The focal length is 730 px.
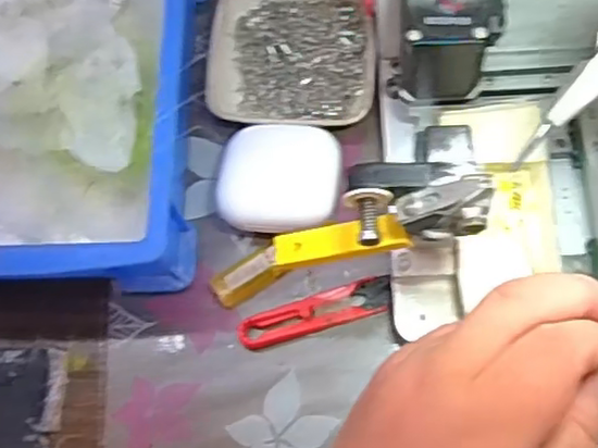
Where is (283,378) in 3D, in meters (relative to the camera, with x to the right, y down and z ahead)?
(-0.008, 0.086, 0.403)

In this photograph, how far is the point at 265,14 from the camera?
0.46 m

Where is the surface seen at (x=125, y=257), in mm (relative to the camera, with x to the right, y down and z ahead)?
(-81, 16, 358)

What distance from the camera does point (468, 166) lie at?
300 millimetres

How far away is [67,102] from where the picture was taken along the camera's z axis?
0.42m

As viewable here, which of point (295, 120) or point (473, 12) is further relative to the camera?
point (295, 120)

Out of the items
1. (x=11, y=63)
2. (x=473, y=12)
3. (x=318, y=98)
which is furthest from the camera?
(x=318, y=98)

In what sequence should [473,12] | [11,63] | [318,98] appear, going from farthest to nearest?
[318,98] > [11,63] > [473,12]

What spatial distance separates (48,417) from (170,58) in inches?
8.06

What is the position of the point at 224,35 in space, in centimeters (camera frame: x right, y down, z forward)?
(-4.4, -11.5, 46.0)

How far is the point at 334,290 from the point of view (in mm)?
410

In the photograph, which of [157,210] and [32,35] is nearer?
[157,210]

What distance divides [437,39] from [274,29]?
0.14 metres

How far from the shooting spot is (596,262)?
0.37 metres

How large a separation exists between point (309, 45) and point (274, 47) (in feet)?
0.07

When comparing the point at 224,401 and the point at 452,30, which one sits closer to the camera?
the point at 452,30

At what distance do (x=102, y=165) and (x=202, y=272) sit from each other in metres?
0.08

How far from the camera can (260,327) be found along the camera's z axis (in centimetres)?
41.1

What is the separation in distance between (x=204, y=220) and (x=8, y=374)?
13.6 centimetres

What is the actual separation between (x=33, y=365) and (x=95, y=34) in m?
0.19

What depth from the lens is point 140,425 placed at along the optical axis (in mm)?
408

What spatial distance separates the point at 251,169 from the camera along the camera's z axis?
415mm

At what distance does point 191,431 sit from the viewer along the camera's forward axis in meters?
0.40
